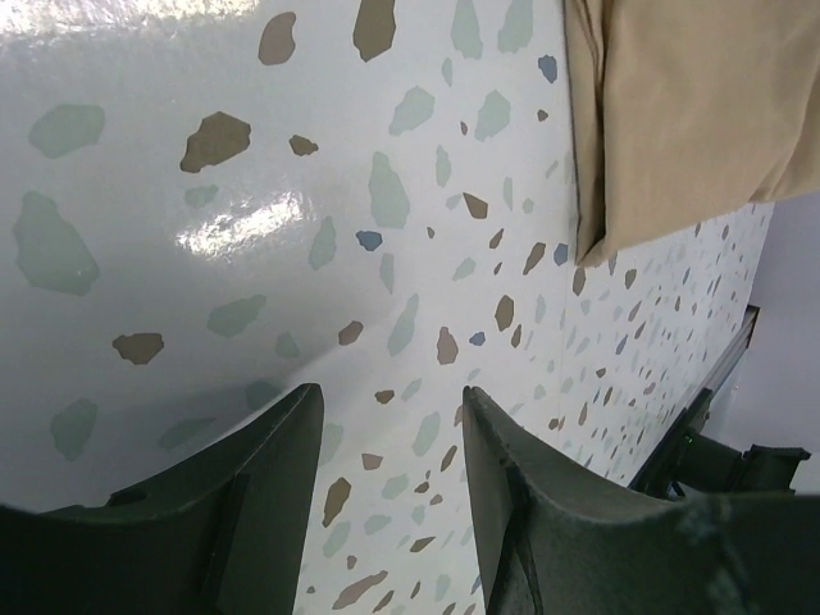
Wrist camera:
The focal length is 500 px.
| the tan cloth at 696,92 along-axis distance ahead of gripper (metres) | 0.158 |
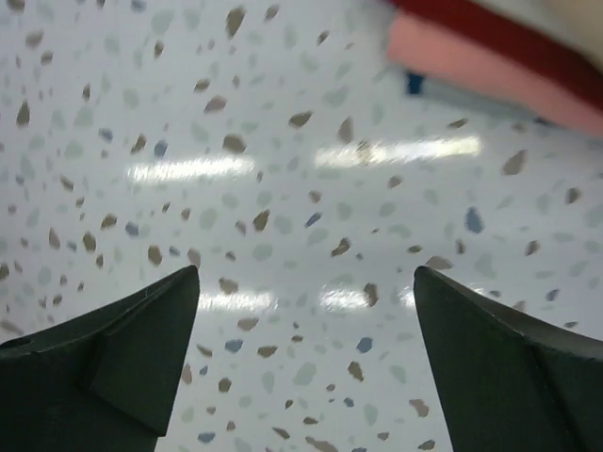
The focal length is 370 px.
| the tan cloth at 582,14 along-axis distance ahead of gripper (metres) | 0.110 |
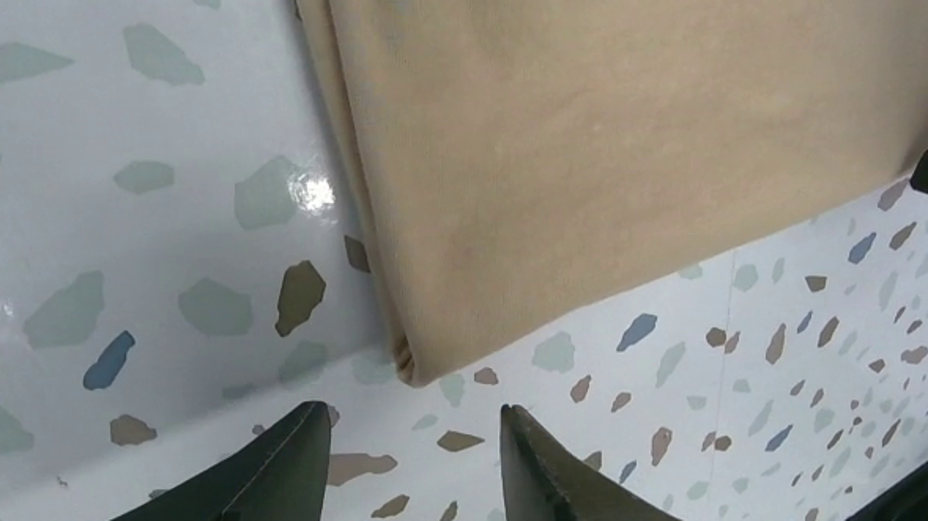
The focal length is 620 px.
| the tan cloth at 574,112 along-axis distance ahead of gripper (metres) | 0.064 |
